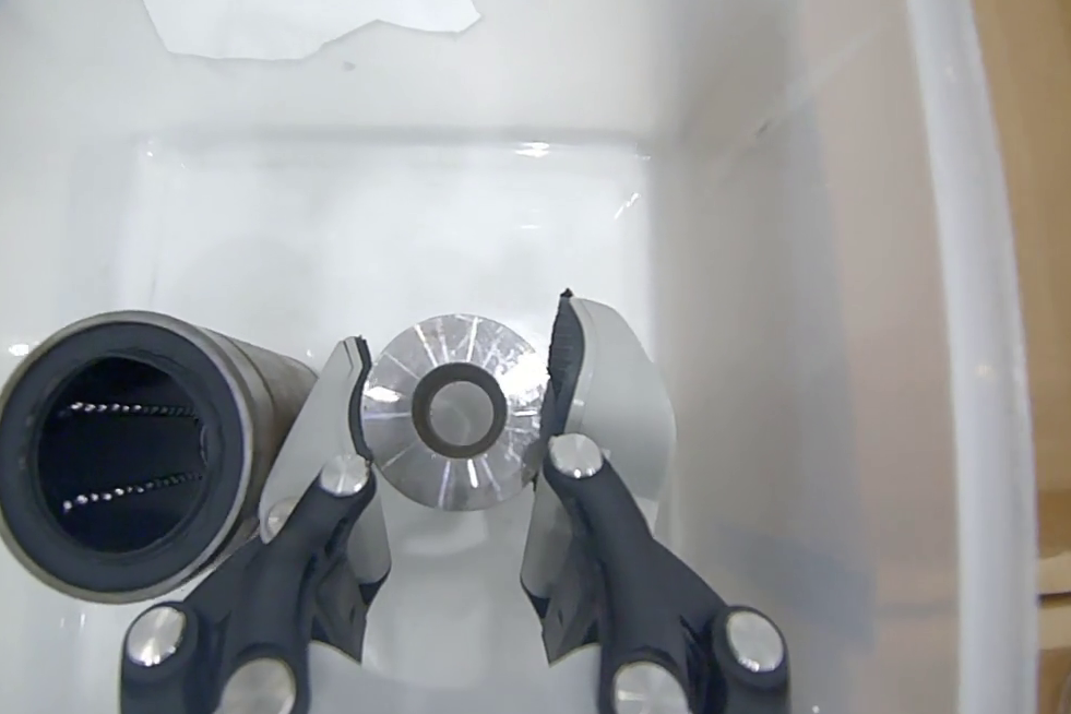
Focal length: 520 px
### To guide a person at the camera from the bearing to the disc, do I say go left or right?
right

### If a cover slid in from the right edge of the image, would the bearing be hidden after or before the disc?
after

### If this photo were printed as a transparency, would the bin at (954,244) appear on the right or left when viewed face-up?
right

